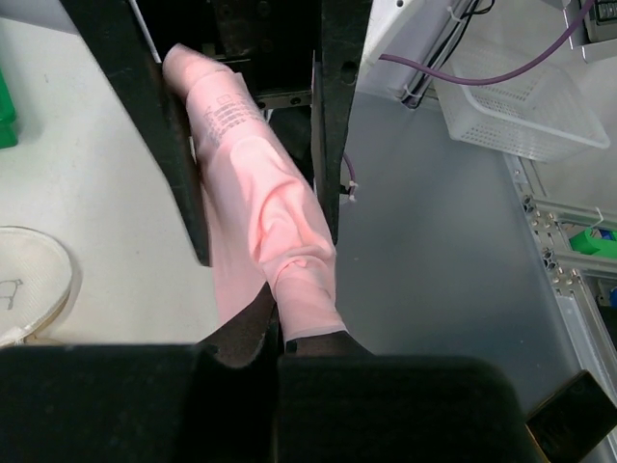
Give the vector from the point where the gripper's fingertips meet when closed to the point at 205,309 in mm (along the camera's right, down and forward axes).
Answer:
(-119, 75, 316)

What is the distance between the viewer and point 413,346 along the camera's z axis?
51.8cm

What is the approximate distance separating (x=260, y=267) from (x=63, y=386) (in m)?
0.094

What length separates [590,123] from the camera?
784 millimetres

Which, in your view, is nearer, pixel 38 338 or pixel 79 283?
pixel 38 338

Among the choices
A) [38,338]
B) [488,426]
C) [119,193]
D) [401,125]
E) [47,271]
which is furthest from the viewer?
[401,125]

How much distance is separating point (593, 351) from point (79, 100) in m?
0.888

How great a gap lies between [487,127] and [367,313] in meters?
0.443

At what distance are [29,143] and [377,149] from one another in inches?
21.50

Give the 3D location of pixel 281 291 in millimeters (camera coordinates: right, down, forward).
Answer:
(-8, 17, 110)

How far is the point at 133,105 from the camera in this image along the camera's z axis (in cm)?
14.4

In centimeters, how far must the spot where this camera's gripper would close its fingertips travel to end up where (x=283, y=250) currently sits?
3.0

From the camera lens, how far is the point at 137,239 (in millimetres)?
484

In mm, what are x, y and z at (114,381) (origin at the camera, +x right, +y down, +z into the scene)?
(-16, 13, 32)

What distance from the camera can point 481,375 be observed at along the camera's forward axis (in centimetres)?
3.2

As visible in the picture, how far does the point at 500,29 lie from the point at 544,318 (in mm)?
599

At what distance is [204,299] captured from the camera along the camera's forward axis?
47.1 centimetres

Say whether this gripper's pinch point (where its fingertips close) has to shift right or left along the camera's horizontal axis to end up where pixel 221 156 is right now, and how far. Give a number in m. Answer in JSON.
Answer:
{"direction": "left", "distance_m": 0.027}

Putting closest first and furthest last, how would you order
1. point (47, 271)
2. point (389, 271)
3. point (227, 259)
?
point (227, 259), point (47, 271), point (389, 271)

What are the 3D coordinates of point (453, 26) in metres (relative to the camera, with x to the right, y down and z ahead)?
(0.258, -0.366, 0.659)

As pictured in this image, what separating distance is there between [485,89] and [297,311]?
93.0 centimetres

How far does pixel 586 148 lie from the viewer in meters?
0.754

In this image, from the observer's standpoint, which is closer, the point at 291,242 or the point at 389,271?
the point at 291,242

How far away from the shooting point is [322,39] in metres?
0.141

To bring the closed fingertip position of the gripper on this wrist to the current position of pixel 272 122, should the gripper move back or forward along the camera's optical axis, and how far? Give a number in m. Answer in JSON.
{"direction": "forward", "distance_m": 0.338}

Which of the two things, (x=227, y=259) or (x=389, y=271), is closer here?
(x=227, y=259)

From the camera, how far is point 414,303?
55.3 cm
